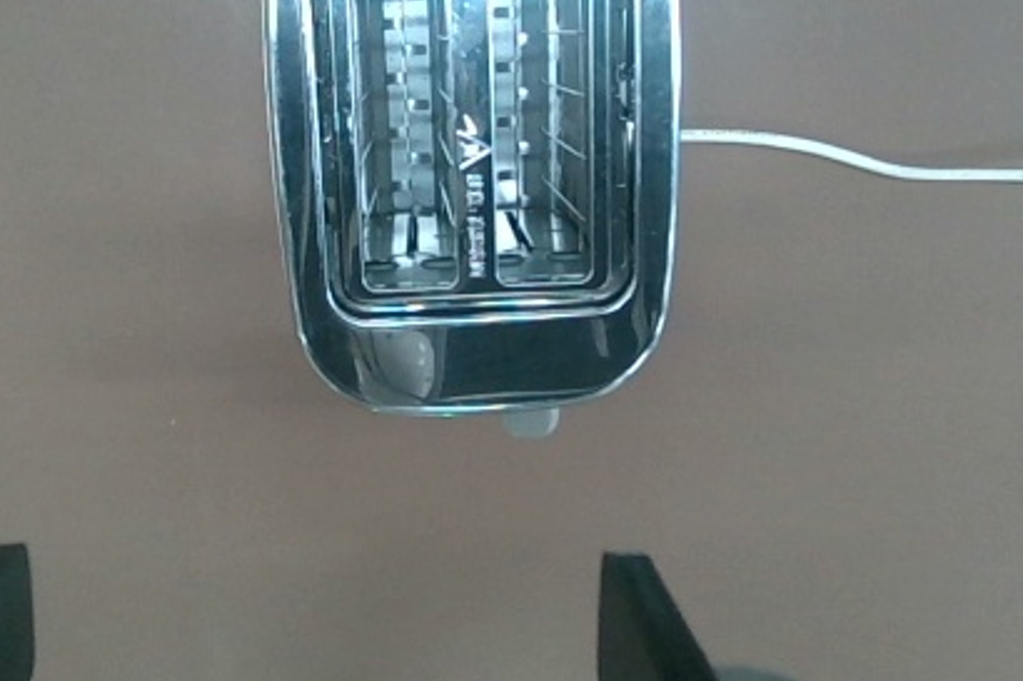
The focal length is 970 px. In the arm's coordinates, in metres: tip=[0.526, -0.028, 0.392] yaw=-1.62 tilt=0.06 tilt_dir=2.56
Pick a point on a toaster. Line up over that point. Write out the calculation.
Toaster: pixel (470, 108)
Going straight down, the gripper lands at: (372, 283)
Error right in the image ≈ 0.038 m
Error up in the image ≈ 0.068 m
Image right, in the arm's axes = (cos(yaw), sin(yaw)) = (cos(-1.62), sin(-1.62)) = (-0.049, -0.999)
Image up, in the arm's axes = (-sin(yaw), cos(yaw)) = (0.999, -0.049)
Move = error right × image right + error up × image up = 0.038 × (-0.049, -0.999) + 0.068 × (0.999, -0.049) = (0.066, -0.041) m
Goal = tip + move = (0.526, -0.028) + (0.066, -0.041) = (0.592, -0.069) m
Distance to move = √(0.066² + (-0.041)²) = 0.078 m
Lined up before the move (within 0.02 m)? 0.078 ≥ 0.02, so no
